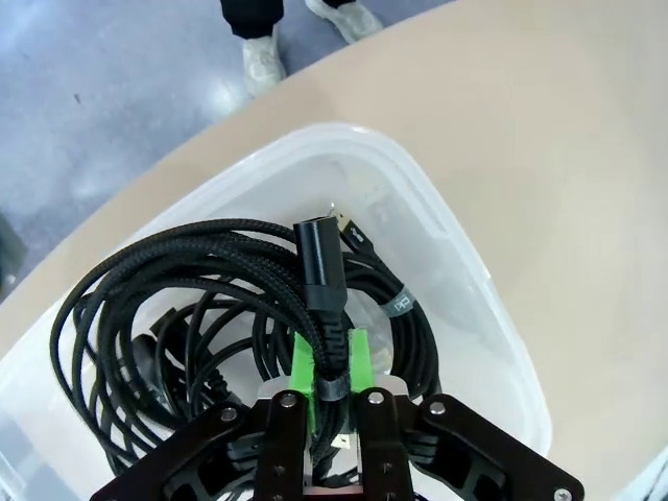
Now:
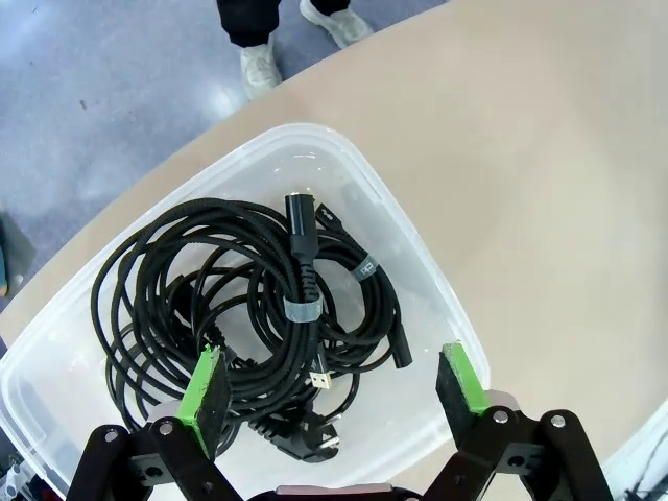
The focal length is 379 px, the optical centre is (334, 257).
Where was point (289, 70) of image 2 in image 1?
[294, 65]
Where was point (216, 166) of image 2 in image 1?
[217, 182]
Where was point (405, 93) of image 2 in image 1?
[443, 90]
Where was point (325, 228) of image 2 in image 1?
[353, 251]
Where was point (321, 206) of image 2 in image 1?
[350, 223]
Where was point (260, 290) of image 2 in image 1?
[269, 332]
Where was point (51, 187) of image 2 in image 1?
[44, 185]
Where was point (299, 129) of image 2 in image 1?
[334, 134]
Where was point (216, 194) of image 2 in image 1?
[220, 215]
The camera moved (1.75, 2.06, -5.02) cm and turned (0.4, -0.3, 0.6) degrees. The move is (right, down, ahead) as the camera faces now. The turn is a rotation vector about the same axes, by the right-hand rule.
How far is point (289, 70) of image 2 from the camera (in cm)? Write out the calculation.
Match in image 1: (294, 65)
Lens distortion: too large to triangulate
Depth by eye ≈ 108.6 cm
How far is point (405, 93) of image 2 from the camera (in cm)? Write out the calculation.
Match in image 1: (443, 90)
Lens distortion: too large to triangulate
Depth by eye ≈ 29.6 cm
